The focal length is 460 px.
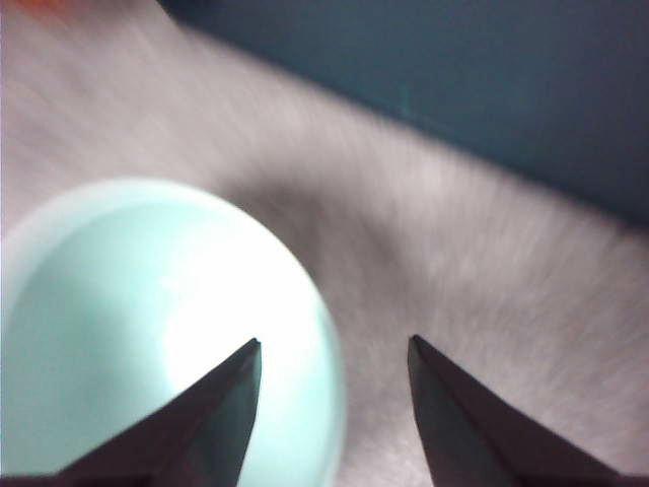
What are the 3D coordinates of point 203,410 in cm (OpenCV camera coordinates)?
(-2.4, 3.1, 8.5)

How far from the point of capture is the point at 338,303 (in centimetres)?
17.8

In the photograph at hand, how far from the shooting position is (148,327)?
0.181 metres

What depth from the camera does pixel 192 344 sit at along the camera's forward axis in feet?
0.609

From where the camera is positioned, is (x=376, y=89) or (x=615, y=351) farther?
(x=376, y=89)

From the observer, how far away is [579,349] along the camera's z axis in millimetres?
159

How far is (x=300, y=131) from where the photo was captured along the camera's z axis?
0.619ft

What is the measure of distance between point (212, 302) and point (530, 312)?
0.121m

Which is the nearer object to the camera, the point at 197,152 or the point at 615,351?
the point at 615,351

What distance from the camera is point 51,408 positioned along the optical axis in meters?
0.154

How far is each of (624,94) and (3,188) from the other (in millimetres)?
267

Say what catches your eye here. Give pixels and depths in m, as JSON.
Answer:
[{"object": "bowl", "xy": [123, 325], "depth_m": 0.175}]

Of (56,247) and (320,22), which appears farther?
(320,22)

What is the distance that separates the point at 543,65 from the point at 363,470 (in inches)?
6.39

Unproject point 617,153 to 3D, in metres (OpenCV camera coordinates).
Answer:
(0.098, -0.031, 0.159)

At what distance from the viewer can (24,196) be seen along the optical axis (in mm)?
216

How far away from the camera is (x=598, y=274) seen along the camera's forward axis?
16.0 centimetres

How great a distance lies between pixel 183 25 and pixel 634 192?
0.191 metres
